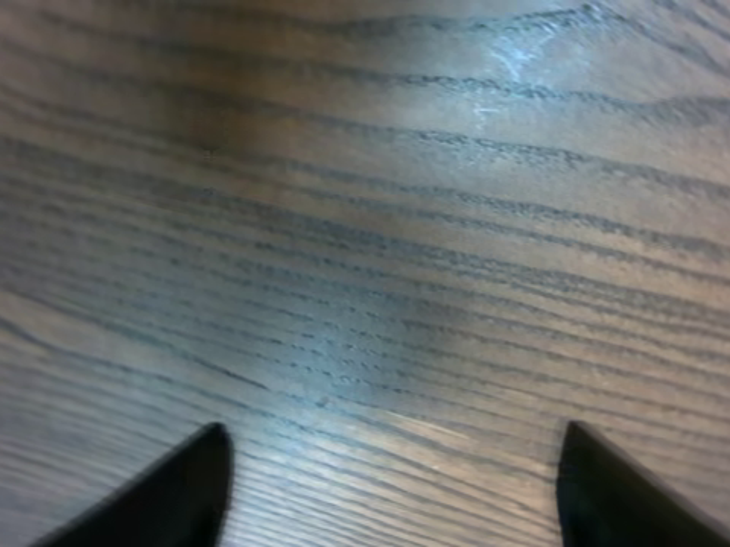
- sensor-to-point <47, 40> distance: 4.3 inches
- sensor-to-point <6, 412> distance: 5.8 inches
- sensor-to-point <487, 116> distance: 4.6 inches
- sensor-to-point <560, 34> distance: 4.3 inches
- sensor-to-point <238, 218> distance: 5.0 inches
- sensor-to-point <76, 356> distance: 5.6 inches
- point <539, 412> camera range: 6.0 inches
